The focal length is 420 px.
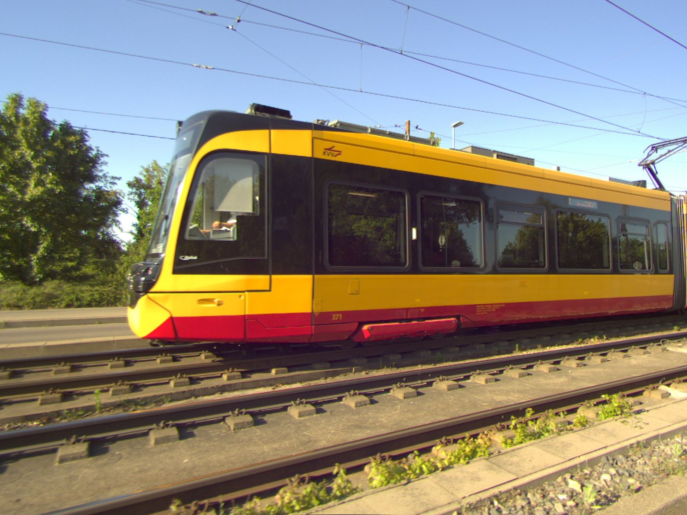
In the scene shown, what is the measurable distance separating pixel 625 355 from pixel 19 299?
15387mm

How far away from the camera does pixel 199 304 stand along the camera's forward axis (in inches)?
217

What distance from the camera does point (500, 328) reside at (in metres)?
9.81

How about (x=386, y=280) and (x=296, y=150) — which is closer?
(x=296, y=150)

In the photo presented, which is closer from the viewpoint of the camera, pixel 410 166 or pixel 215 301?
pixel 215 301

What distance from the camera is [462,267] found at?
7.18 m

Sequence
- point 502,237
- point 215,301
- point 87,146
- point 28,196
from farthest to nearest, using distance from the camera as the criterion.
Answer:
point 87,146 > point 28,196 > point 502,237 > point 215,301

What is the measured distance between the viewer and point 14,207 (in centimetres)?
1342

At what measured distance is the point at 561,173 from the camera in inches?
352

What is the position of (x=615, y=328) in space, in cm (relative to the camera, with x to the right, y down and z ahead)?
(648, 164, 999)

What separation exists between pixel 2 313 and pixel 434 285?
37.3 ft

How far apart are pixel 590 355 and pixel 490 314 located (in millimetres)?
1692

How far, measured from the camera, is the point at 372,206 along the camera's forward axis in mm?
9351

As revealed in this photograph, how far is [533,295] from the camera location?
831cm

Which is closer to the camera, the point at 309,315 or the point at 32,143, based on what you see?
the point at 309,315

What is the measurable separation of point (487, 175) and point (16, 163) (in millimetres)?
14498

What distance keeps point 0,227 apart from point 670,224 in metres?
19.4

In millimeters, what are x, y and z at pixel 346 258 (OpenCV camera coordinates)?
(44, 11, 6289)

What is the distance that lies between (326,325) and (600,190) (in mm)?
7428

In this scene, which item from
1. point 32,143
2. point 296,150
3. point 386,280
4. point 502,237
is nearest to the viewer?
point 296,150

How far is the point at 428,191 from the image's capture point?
7051 mm

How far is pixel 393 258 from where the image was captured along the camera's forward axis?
6849mm

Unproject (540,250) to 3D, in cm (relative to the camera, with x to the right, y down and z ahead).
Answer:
(559, -18, 1194)
